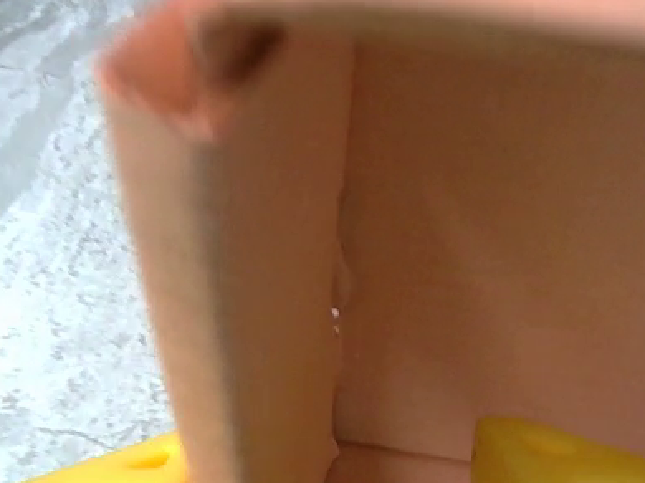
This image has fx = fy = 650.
Quick check: how far is the surface at column 505, row 277 from the surface at column 47, row 243? Answer: Around 12.1cm.
how far away is the surface at column 47, row 243 from the camera in this shot Answer: Around 16.2cm.
Need to know if the surface at column 91, row 4 is further from the camera than the surface at column 505, row 277. True or false? Answer: True.
